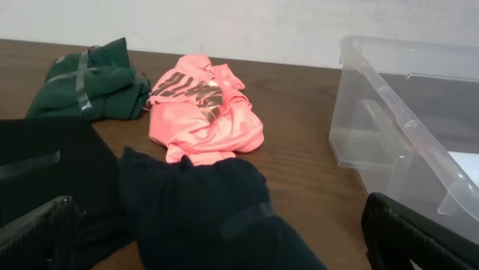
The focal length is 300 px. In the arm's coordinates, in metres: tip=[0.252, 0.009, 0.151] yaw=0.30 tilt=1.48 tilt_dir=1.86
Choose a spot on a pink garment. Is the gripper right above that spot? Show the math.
Pink garment: pixel (207, 126)
Where the gripper would land: below the picture
Gap right in the picture ≈ 0.003 m
Gap up in the picture ≈ 0.217 m
Picture right, in the arm's axes = (cos(yaw), sin(yaw)) = (cos(0.30), sin(0.30)) = (0.955, 0.296)
Picture up, in the arm's axes = (-sin(yaw), cos(yaw)) = (-0.296, 0.955)
Move = gap right × picture right + gap up × picture up = 0.003 × (0.955, 0.296) + 0.217 × (-0.296, 0.955) = (-0.061, 0.208) m
Goal = tip + move = (0.252, 0.009) + (-0.061, 0.208) = (0.191, 0.217) m
Length of the move = √((-0.061)² + 0.208²) = 0.217 m
Lined up (within 0.02 m)? 0.217 ≥ 0.02, so no
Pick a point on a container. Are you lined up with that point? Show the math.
Container: pixel (418, 94)
Where the gripper would land: below the picture
Gap right in the picture ≈ 0.272 m
Gap up in the picture ≈ 0.269 m
Picture right, in the arm's axes = (cos(yaw), sin(yaw)) = (cos(0.30), sin(0.30)) = (0.955, 0.296)
Picture up, in the arm's axes = (-sin(yaw), cos(yaw)) = (-0.296, 0.955)
Move = gap right × picture right + gap up × picture up = 0.272 × (0.955, 0.296) + 0.269 × (-0.296, 0.955) = (0.180, 0.337) m
Goal = tip + move = (0.252, 0.009) + (0.180, 0.337) = (0.432, 0.346) m
Length of the move = √(0.180² + 0.337²) = 0.382 m
Lined up (within 0.02 m)? 0.382 ≥ 0.02, so no
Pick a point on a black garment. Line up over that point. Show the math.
Black garment: pixel (18, 141)
Where the gripper would land: below the picture
Gap right in the picture ≈ -0.178 m
Gap up in the picture ≈ 0.163 m
Picture right, in the arm's axes = (cos(yaw), sin(yaw)) = (cos(0.30), sin(0.30)) = (0.955, 0.296)
Picture up, in the arm's axes = (-sin(yaw), cos(yaw)) = (-0.296, 0.955)
Move = gap right × picture right + gap up × picture up = -0.178 × (0.955, 0.296) + 0.163 × (-0.296, 0.955) = (-0.218, 0.103) m
Goal = tip + move = (0.252, 0.009) + (-0.218, 0.103) = (0.034, 0.112) m
Length of the move = √((-0.218)² + 0.103²) = 0.241 m
Lined up already (within 0.02 m)? 0.241 ≥ 0.02, so no
